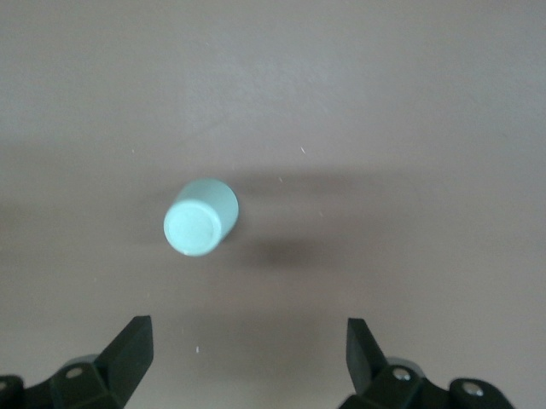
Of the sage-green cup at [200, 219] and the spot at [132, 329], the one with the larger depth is the sage-green cup at [200, 219].
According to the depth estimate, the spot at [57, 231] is 404 millimetres from the camera.
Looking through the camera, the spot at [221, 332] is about 434 millimetres away.
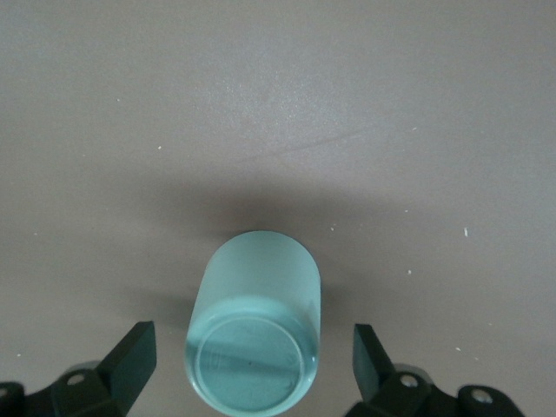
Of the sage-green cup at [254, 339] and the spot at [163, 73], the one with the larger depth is the spot at [163, 73].
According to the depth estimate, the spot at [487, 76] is 195 millimetres from the camera.
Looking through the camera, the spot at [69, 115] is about 203 millimetres away.
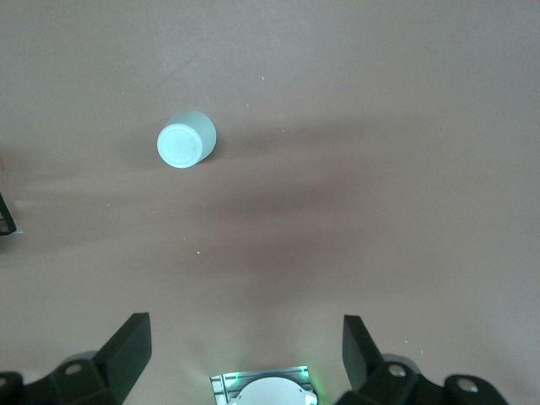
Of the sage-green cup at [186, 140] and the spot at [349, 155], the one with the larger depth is the spot at [349, 155].
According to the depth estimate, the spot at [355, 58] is 454 millimetres from the camera.
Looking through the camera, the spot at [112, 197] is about 512 millimetres away.
